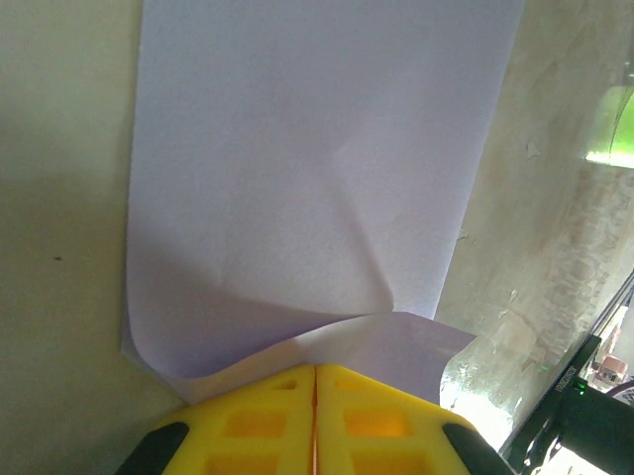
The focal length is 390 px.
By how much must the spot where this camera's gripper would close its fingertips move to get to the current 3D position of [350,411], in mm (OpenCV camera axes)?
(6, -3, -24)

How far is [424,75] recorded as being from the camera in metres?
0.09

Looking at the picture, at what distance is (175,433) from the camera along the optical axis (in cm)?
6.1

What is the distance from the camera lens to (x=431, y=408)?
0.07 metres

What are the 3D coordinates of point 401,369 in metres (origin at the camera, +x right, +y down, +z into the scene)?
(0.027, 0.039, 0.116)

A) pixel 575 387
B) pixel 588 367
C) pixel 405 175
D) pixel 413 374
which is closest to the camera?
pixel 405 175

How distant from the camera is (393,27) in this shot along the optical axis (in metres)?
0.08

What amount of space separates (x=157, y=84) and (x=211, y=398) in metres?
0.06

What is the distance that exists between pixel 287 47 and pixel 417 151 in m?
0.05

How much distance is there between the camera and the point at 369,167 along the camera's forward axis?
0.281 feet

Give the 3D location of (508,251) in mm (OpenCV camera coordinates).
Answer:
(82, 5, 161)

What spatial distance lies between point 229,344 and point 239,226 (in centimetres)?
2.4

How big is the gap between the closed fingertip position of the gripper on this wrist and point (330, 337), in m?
0.01

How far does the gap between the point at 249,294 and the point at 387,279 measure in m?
0.04

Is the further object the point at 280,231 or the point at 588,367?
the point at 588,367

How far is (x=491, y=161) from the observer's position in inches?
4.91

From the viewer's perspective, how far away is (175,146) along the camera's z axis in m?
0.06

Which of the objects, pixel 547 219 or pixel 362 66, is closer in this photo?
pixel 362 66

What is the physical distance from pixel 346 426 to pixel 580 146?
187 millimetres

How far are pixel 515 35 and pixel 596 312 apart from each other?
38.9cm

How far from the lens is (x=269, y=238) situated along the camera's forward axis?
0.07 metres

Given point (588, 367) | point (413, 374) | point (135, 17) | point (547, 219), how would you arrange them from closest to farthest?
point (135, 17) → point (413, 374) → point (547, 219) → point (588, 367)

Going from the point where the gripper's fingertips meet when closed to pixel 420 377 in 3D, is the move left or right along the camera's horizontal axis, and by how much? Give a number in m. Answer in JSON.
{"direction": "right", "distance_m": 0.033}

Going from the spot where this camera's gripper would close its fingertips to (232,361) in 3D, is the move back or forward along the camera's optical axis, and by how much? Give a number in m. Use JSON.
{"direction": "back", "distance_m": 0.018}

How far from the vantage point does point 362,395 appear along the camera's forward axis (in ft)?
0.24

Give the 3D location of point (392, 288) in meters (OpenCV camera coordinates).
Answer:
(0.023, 0.013, 0.107)

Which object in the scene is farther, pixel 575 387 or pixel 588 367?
pixel 588 367
